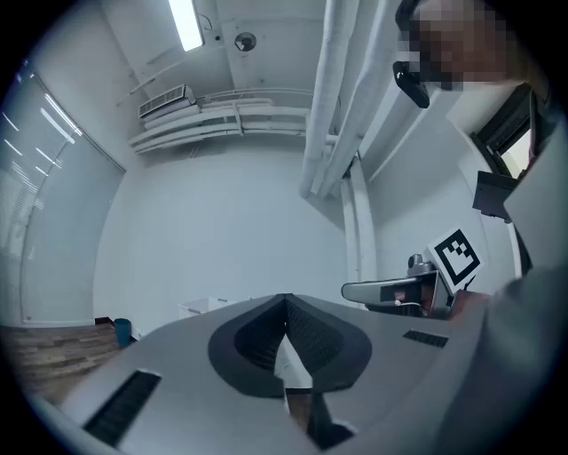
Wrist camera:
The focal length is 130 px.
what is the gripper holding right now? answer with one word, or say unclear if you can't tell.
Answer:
unclear
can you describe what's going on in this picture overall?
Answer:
it's a wide fisheye view of a plain room with pale walls, white pipes running along the ceiling and a glass panel on the left. a grey gripper with black ridged jaws fills the bottom of the frame. on the right there's a black and white square marker, and part of the image near the top is pixelated.
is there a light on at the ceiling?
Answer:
yes, there's a bright light on up there.
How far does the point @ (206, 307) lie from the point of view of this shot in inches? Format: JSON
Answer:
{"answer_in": 32.5}
